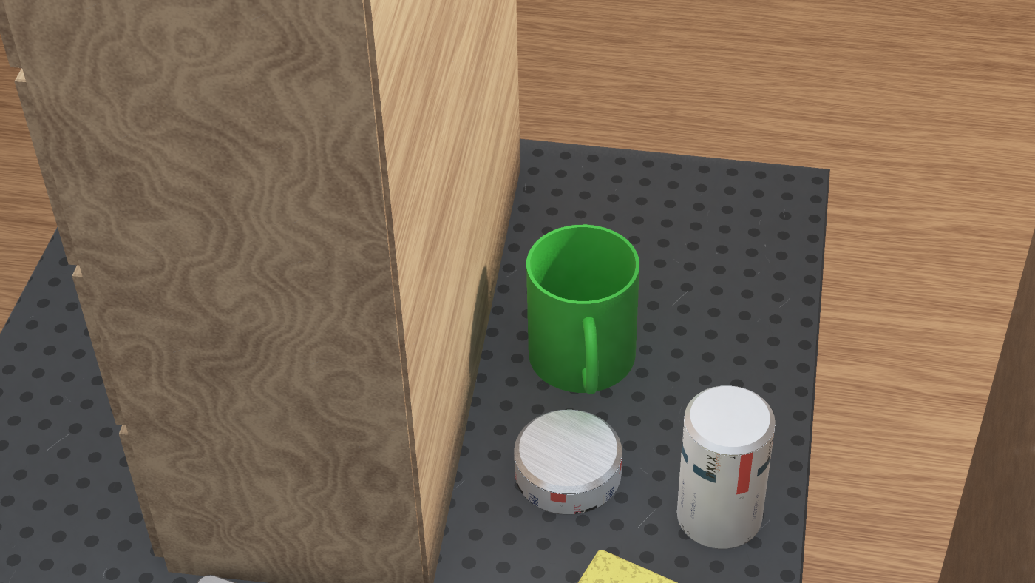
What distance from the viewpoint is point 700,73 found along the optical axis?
110.98 inches

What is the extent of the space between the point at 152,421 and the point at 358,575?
0.675 feet

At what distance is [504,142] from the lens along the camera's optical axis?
1.465m

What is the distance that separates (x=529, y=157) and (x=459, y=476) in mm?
393

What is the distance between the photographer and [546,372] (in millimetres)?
1398

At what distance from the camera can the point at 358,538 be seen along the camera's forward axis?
1212 millimetres

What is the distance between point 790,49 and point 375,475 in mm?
1874

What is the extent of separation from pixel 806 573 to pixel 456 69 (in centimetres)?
113.9

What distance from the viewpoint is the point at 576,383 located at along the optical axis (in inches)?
54.74

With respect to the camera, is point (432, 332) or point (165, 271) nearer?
point (165, 271)

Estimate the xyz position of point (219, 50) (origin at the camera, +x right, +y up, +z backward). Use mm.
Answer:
(-161, 131, -907)

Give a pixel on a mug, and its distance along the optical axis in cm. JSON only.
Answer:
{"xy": [582, 329], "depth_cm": 134.3}

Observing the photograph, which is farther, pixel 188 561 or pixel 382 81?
pixel 188 561

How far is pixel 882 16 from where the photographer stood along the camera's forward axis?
2921 mm

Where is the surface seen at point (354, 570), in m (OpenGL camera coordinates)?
(-0.121, -0.207, -1.242)

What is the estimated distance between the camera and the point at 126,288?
1.054 m

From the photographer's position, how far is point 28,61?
93.1cm

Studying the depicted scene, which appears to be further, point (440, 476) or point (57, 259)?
point (57, 259)
